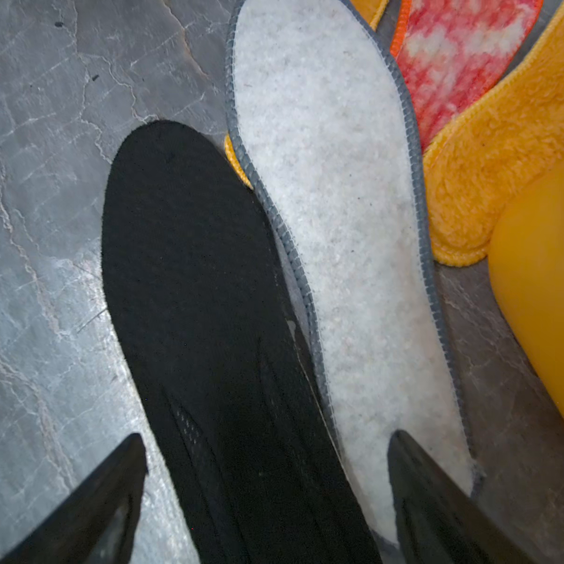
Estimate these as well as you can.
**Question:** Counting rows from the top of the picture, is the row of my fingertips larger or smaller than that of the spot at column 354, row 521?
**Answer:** smaller

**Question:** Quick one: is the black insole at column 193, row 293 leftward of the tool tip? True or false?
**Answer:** true

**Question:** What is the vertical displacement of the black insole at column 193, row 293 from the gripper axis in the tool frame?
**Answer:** 13 millimetres up

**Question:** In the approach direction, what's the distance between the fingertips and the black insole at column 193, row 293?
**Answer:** 69 millimetres

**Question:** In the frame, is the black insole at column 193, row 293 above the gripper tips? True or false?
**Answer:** true

